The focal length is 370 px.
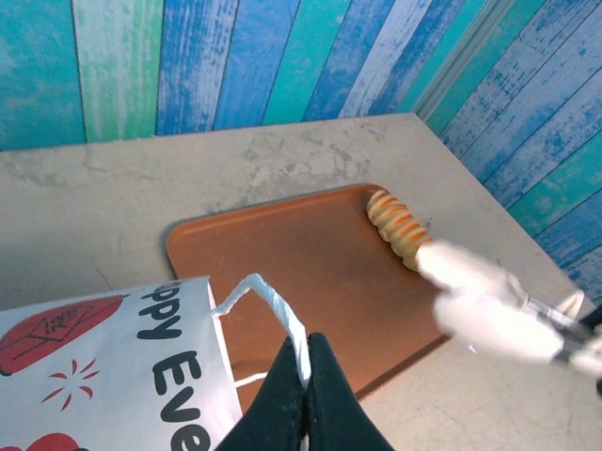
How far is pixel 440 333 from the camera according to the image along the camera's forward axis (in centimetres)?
49.7

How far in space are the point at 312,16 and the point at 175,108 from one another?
0.806ft

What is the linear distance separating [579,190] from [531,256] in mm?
161

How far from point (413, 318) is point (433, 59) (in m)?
0.59

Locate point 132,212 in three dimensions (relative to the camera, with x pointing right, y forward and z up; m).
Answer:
(-0.205, 0.440, 0.016)

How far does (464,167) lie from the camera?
0.81 meters

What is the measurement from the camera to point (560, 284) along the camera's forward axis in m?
0.67

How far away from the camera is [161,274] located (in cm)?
40.6

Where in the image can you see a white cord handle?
(275,304)

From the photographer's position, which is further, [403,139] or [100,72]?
[403,139]

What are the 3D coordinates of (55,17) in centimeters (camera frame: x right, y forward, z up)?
(-25.4, 37.3, 21.4)

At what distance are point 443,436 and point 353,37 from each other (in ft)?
1.97

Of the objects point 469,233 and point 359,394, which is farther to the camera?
point 469,233

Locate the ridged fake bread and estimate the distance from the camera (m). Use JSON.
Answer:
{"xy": [400, 228], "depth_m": 0.540}

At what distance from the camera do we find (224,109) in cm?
59.0

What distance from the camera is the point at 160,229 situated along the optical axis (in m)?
0.44

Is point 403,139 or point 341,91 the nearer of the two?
point 341,91

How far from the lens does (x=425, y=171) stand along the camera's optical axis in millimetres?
735

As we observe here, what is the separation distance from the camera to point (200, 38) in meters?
0.48
